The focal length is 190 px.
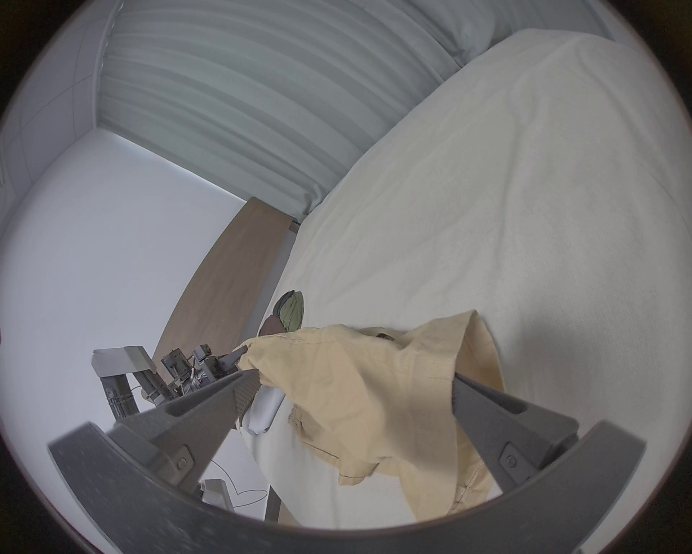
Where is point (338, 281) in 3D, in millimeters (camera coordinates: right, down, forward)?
(-17, 10, 467)

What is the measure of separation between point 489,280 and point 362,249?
0.306 m

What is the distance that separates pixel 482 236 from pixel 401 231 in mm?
166

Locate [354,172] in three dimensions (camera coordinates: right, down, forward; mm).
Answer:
(52, -578, 949)

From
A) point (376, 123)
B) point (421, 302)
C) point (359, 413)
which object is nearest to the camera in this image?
point (359, 413)

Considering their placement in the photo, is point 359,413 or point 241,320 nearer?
point 359,413

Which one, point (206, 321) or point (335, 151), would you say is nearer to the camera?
point (206, 321)

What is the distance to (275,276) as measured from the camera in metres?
1.231

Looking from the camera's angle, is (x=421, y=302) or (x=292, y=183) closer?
(x=421, y=302)

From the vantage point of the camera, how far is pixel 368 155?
89.6 centimetres

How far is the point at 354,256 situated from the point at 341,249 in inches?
4.15

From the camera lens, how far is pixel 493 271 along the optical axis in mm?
166

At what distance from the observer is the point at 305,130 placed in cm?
91.2

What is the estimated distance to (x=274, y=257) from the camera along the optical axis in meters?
1.263

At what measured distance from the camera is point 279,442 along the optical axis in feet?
1.109

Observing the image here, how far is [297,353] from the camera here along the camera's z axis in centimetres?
27.2

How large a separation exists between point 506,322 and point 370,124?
114.7 centimetres

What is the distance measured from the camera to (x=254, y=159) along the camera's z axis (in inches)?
42.72

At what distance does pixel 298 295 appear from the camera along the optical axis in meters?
0.650

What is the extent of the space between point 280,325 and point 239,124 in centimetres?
123.6

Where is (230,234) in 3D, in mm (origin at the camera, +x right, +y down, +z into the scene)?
(-779, -294, 1132)

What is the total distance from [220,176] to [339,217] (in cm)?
113.4

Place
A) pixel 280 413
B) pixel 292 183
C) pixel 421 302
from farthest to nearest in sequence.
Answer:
pixel 292 183
pixel 280 413
pixel 421 302
